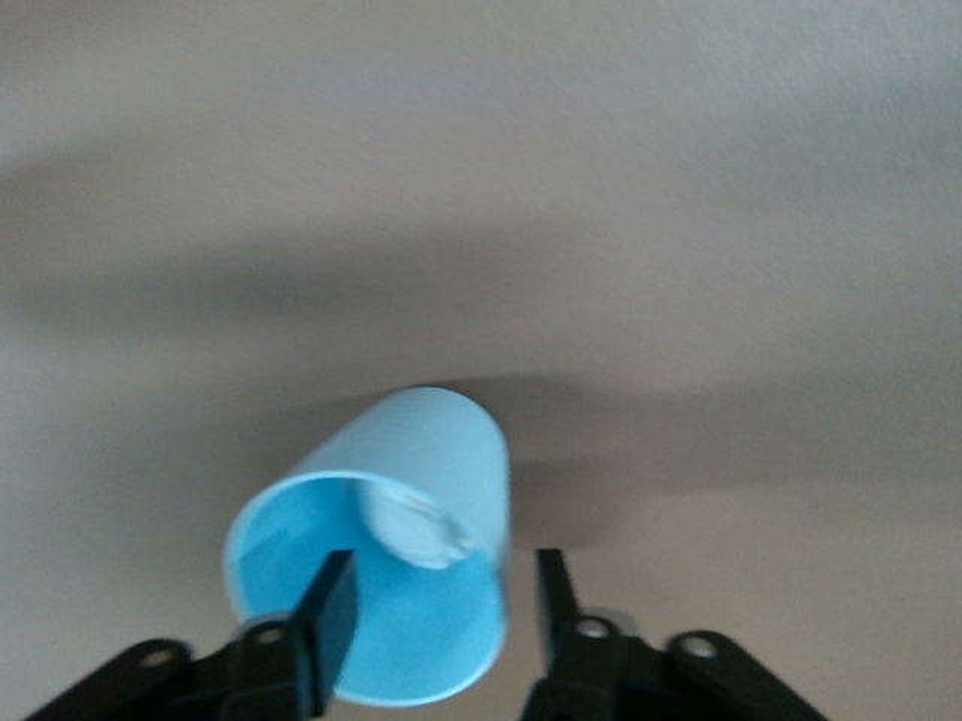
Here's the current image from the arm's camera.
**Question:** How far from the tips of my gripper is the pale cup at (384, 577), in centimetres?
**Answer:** ~3.4 cm

